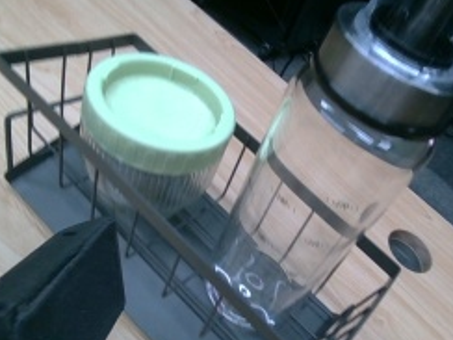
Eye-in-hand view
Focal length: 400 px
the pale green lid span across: 7.3 cm
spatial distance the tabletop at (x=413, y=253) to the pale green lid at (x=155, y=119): 28.8 cm
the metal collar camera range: 11.5 cm
